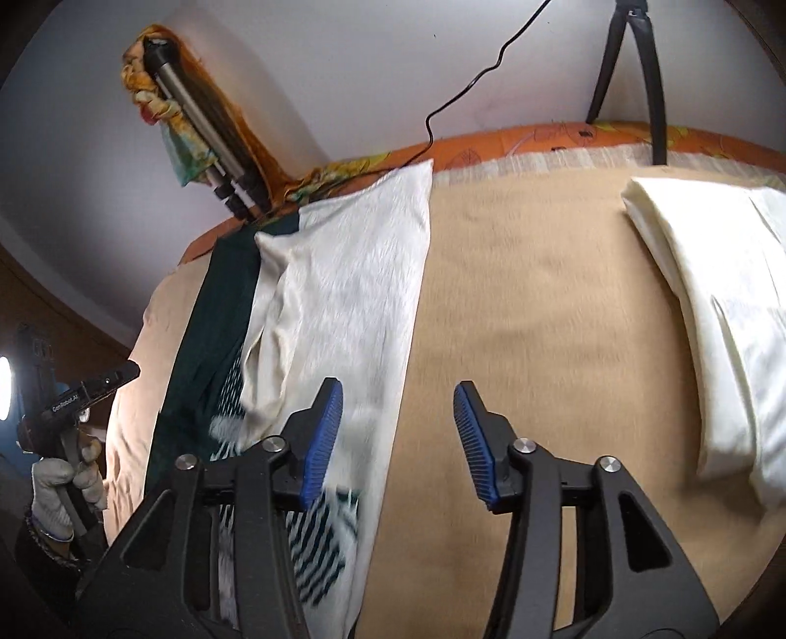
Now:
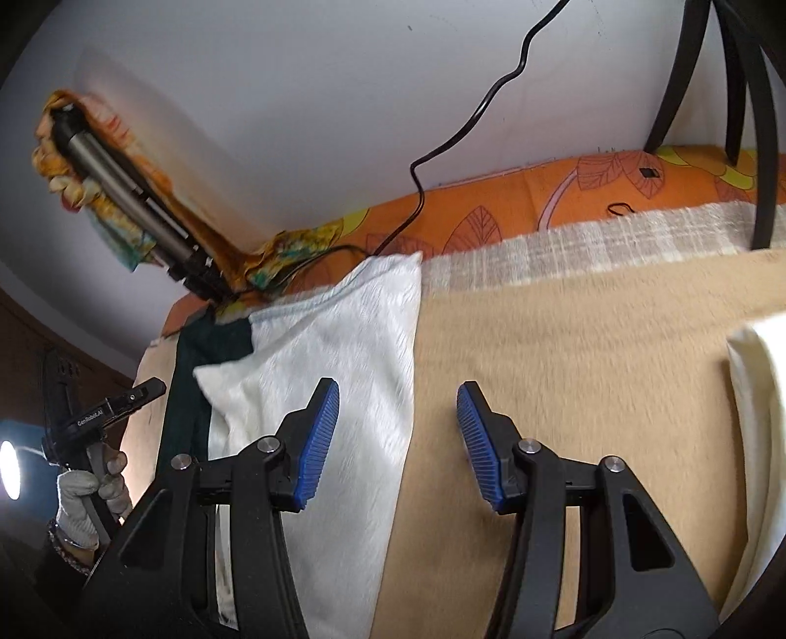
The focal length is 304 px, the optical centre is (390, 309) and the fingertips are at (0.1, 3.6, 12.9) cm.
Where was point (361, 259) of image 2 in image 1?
[386, 173]
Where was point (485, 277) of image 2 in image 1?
[471, 178]
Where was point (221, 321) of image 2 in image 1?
[260, 228]
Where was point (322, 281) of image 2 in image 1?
[355, 191]
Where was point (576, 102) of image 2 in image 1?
[537, 88]
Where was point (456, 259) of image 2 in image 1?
[453, 171]
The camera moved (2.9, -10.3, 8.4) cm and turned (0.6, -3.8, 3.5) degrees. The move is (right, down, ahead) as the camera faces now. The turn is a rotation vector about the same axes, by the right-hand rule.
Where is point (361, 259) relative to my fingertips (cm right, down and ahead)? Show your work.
In image 1: (386, 173)
Lens distortion: too large to triangulate
Depth: about 22.6 cm
Right of the camera = (x - centre x) * depth / focal length = (361 - 390) * 22.6 / 304 = -2.2 cm
Down from the camera = (y - centre y) * depth / focal length = (259 - 309) * 22.6 / 304 = -3.7 cm
Offset = (right, down, depth) - fingertips = (-2.2, -3.7, 22.6) - (0.1, 3.6, 12.9) = (-2.3, -7.3, 9.7) cm
If I closed now, would that point be between the fingertips? no
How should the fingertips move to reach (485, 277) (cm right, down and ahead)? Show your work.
In image 1: (471, 178)
Lens distortion: too large to triangulate
Depth: about 16.3 cm
Right of the camera = (x - centre x) * depth / focal length = (485 - 390) * 16.3 / 304 = 5.1 cm
Down from the camera = (y - centre y) * depth / focal length = (277 - 309) * 16.3 / 304 = -1.7 cm
Offset = (right, down, depth) - fingertips = (5.1, -1.7, 16.3) - (0.1, 3.6, 12.9) = (5.0, -5.3, 3.4) cm
If I closed now, would that point be between the fingertips? no
